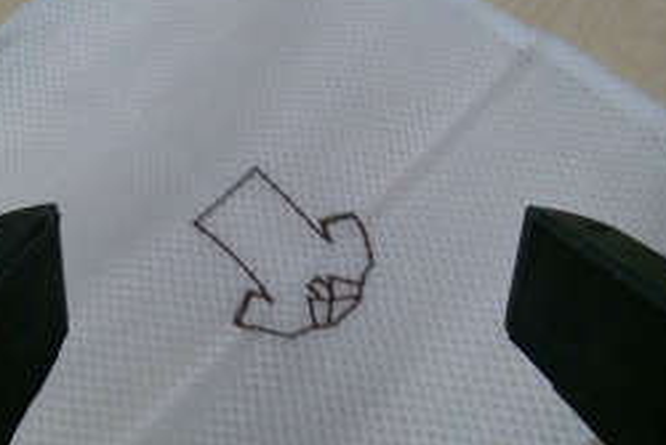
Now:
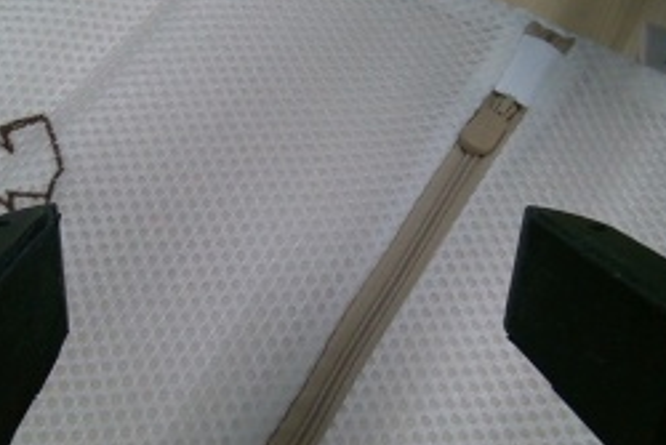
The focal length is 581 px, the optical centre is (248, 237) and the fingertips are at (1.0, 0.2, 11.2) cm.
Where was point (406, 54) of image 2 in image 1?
out of view
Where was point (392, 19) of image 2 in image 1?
[659, 166]
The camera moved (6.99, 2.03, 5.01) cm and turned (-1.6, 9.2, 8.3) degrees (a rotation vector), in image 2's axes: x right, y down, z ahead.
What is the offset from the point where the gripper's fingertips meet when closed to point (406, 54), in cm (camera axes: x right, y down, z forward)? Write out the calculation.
Same point in image 1: out of view, so can't triangulate
Estimated depth: about 19.7 cm
Right of the camera = (x - centre x) * depth / focal length = (406 - 248) * 19.7 / 581 = 5.4 cm
Down from the camera = (y - centre y) * depth / focal length = (54 - 237) * 19.7 / 581 = -6.2 cm
From the fingertips = (right, down, depth) - fingertips = (5.4, -6.2, 19.7) - (1.0, 0.2, 11.2) = (4.4, -6.4, 8.5) cm
Between the fingers? no
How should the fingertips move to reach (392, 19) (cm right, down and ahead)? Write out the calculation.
Same point in image 1: (659, 166)
Lens distortion: small
Without the rotation = (659, 166) rotated by (1.6, -9.2, -8.3) degrees = (520, 109)
Shift in x = 520 - 392 = 128 px
Pixels from centre = 520 - 248 = 272 px
Depth = (focal length * move right - pixels from centre * move ahead) / shift = (581 * 6.99 - 272 * 5.01) / 128 = (4061.19 - 1362.72) / 128 = 2698.47 / 128 = 21.1 cm
Right of the camera = (x - centre x) * depth / focal length = (392 - 248) * 21.1 / 581 = 5.2 cm
Down from the camera = (y - centre y) * depth / focal length = (19 - 237) * 21.1 / 581 = -7.9 cm
From the fingertips = (right, down, depth) - fingertips = (5.2, -7.9, 21.1) - (1.0, 0.2, 11.2) = (4.2, -8.1, 9.9) cm
Between the fingers? no
